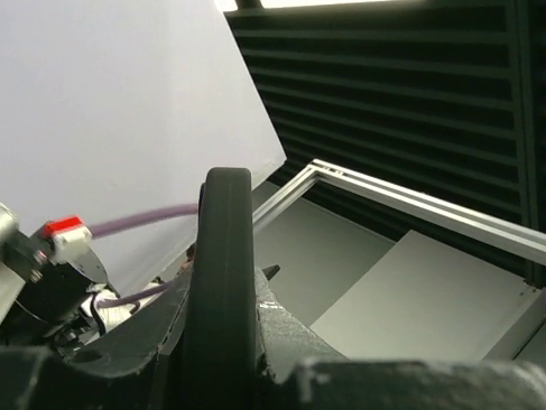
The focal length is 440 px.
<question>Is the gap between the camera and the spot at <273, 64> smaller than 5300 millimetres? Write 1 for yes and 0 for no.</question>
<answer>1</answer>
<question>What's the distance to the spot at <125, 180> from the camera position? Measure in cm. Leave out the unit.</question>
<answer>85.6</answer>
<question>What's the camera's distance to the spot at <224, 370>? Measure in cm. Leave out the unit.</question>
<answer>7.1</answer>
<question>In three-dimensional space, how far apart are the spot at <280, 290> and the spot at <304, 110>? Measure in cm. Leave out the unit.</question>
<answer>135.8</answer>
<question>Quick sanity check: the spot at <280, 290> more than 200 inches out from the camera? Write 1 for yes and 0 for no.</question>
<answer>0</answer>
